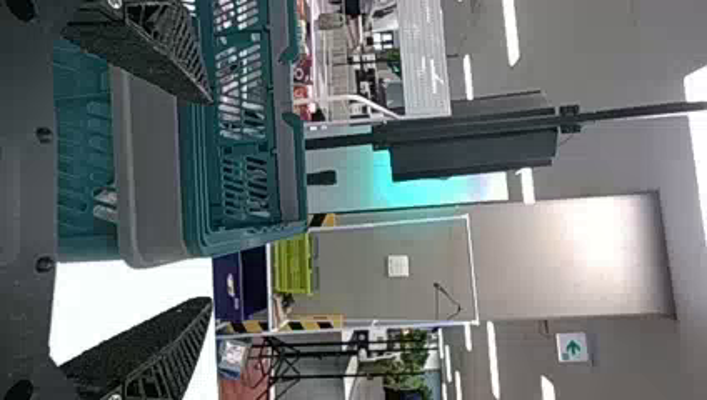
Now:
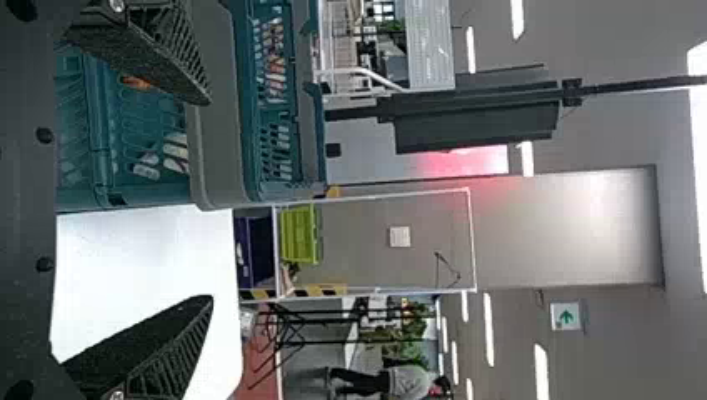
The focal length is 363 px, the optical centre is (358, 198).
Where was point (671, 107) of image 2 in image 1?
[671, 133]
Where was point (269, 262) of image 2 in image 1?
[262, 293]
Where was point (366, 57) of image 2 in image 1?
[365, 84]
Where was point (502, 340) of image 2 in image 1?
[507, 372]
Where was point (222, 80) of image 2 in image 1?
[160, 115]
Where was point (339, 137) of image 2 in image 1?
[334, 165]
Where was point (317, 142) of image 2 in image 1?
[297, 175]
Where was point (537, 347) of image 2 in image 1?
[544, 379]
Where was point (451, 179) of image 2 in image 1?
[450, 206]
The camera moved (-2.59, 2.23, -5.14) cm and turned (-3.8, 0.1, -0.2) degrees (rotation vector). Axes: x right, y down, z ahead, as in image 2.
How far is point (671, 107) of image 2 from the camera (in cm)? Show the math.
In image 1: (671, 133)
Lens distortion: small
With the camera's turn undone = (671, 133) rotated by (3.8, -0.1, 0.2) degrees = (675, 109)
Parallax in x = 675 − 671 = 4 px, too small to triangulate
Estimated depth ≈ 203.5 cm
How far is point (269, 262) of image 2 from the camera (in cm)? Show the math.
In image 1: (262, 293)
Lens distortion: small
With the camera's turn undone = (262, 293) rotated by (3.8, -0.1, 0.2) degrees = (262, 267)
Parallax in x = 262 − 269 = -7 px, too small to triangulate
Estimated depth ≈ 213.8 cm
